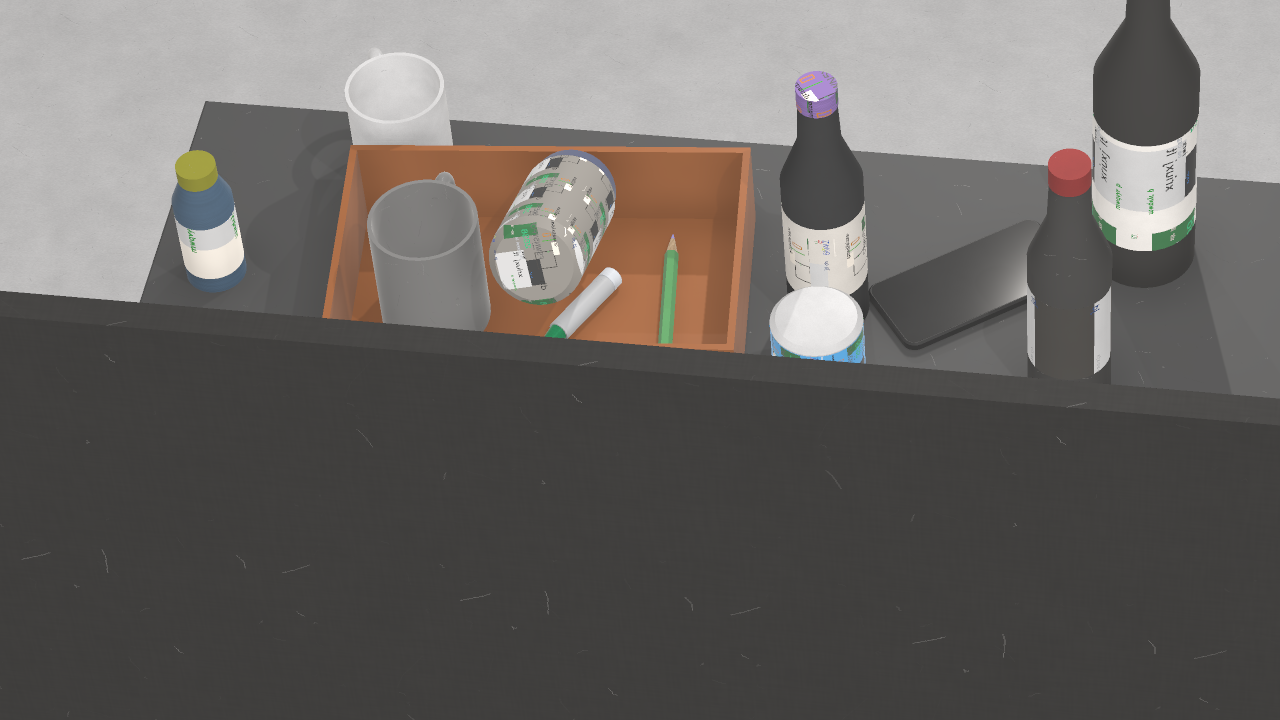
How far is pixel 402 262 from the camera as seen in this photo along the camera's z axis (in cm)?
327.9

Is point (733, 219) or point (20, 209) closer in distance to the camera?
point (733, 219)

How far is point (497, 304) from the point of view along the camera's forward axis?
11.088 ft

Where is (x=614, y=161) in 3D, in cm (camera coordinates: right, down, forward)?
(-1.9, -14.8, 338.3)

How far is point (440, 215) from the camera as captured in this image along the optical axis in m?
3.351

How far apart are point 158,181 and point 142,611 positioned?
1.685 m

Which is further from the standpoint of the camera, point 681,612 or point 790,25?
point 790,25

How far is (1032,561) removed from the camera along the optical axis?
270.5 cm

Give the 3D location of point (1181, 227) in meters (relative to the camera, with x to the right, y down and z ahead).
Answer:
(0.395, -0.097, 3.315)

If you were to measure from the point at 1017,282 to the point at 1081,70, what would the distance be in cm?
123.6

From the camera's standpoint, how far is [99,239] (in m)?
4.493

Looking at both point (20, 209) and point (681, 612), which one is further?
point (20, 209)

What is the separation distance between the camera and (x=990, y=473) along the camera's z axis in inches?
104.34

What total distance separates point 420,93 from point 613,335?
261 mm

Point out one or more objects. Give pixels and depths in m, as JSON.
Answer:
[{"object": "mug", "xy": [429, 256], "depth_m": 3.385}]

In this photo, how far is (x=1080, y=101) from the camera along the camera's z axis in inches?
178.17

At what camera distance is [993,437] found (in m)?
2.626

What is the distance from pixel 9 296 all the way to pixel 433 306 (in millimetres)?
644
